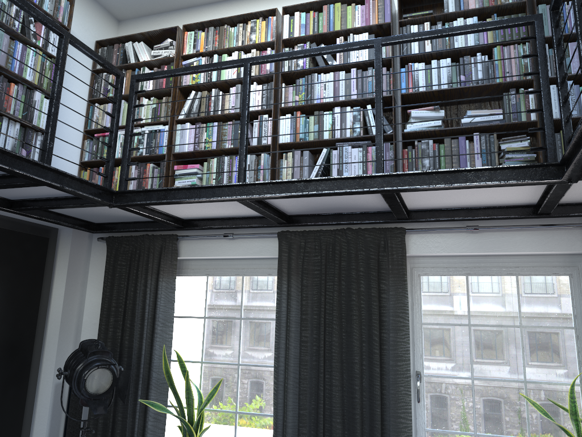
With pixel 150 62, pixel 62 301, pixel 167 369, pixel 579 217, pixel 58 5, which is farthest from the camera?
pixel 150 62

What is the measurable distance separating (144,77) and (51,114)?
790mm

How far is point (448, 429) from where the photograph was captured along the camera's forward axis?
3.31 metres

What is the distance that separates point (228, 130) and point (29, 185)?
1.52 metres

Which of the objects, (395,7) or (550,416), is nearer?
(550,416)

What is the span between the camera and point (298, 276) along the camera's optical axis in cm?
364

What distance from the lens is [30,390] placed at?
3.85 metres

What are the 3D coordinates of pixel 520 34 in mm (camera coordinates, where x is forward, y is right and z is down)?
(3354, 1531, -1086)

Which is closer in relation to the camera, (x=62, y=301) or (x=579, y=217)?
(x=579, y=217)

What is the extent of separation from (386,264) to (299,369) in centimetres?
93

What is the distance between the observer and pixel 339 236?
11.8 ft

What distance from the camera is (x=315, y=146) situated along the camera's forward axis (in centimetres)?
374

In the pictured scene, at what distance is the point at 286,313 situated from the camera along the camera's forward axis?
11.8ft

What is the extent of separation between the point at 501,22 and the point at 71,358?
10.9 ft

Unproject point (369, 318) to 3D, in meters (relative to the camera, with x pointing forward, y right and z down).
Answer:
(3.38, 0.53, 0.81)

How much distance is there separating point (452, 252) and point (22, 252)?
125 inches

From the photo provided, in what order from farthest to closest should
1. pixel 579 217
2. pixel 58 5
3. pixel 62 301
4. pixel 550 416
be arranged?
pixel 62 301, pixel 58 5, pixel 579 217, pixel 550 416

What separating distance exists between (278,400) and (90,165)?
8.28 ft

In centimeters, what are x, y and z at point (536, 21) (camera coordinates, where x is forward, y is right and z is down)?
(267, 130, -94)

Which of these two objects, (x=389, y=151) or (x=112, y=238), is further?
(x=112, y=238)

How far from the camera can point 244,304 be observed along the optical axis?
3974mm

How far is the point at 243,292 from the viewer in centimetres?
399

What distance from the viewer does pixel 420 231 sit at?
11.3 ft
